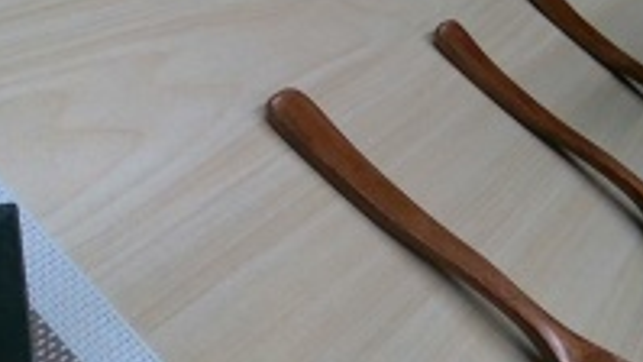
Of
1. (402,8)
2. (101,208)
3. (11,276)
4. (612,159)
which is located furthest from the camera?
(402,8)

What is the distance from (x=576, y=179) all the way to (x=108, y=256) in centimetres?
18.6

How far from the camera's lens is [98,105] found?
0.196 metres

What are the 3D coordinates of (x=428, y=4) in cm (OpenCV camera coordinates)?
(4.7, -7.8, 31.3)

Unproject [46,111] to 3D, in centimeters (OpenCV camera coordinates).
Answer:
(-7.5, -1.9, 18.7)

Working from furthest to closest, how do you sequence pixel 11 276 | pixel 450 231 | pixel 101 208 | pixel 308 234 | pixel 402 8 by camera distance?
pixel 402 8 → pixel 450 231 → pixel 308 234 → pixel 101 208 → pixel 11 276

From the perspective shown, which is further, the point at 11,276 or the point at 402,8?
the point at 402,8

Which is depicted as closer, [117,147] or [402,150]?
[117,147]

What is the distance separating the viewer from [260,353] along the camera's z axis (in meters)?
0.169

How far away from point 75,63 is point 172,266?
72mm

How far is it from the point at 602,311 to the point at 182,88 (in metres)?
0.153

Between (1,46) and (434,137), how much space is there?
0.477 ft

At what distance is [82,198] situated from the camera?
0.175m

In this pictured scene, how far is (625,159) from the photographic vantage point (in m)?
0.301

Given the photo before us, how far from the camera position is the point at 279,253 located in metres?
0.191

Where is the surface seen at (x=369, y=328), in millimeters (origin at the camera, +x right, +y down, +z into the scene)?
(13, 39, 188)

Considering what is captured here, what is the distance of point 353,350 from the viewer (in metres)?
0.181

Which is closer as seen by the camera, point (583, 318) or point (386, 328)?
point (386, 328)

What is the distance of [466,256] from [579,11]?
0.224 m

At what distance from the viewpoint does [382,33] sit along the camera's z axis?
0.927ft

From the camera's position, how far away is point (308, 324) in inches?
7.12

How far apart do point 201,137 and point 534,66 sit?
6.97 inches

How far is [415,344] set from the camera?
19.1 centimetres
